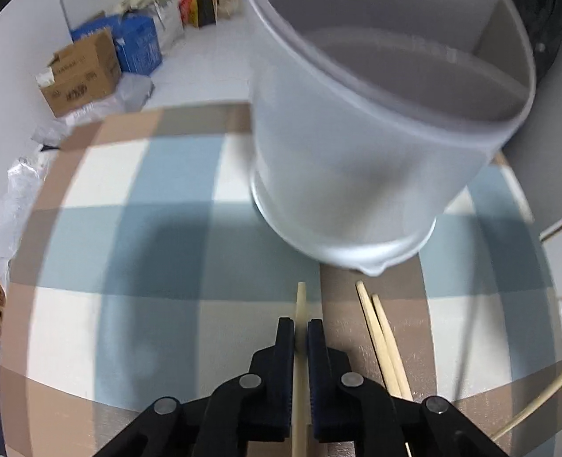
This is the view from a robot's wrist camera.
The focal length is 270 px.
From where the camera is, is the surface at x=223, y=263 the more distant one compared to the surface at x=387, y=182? Yep
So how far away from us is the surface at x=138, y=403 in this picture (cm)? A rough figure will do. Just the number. 10
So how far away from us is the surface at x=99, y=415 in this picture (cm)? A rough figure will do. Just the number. 9
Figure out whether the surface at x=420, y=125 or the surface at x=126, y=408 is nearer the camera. surface at x=420, y=125
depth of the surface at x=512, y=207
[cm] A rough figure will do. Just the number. 18
